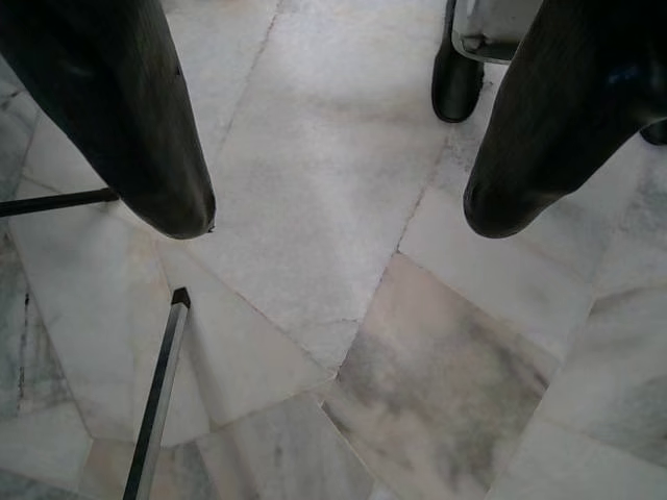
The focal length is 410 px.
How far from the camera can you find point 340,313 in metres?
0.667

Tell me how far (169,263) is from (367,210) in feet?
1.115

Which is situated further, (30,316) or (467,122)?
(30,316)

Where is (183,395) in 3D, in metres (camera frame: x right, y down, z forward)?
(-0.260, 0.240, 0.709)

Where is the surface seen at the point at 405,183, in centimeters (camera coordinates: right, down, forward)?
(10.7, -10.9, 63.5)

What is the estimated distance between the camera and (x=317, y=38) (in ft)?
2.053

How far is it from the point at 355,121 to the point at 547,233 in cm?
33.4

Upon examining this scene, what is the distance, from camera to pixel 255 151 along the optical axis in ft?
2.158

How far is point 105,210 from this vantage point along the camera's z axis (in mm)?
696

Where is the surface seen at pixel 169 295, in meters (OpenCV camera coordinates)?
(-0.280, 0.067, 0.697)

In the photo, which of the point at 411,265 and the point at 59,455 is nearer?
the point at 411,265

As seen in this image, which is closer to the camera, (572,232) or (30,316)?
(572,232)

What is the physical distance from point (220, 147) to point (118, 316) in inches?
13.37

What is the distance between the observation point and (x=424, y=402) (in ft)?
2.188

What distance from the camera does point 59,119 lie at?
0.212ft

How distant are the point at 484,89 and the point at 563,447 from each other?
56.7 centimetres

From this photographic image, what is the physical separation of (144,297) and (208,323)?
12.1 centimetres

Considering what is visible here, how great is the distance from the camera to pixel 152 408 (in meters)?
0.501

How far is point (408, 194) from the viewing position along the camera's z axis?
637 millimetres

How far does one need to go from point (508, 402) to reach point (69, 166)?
2.690 feet

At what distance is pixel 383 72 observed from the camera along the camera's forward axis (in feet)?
2.033
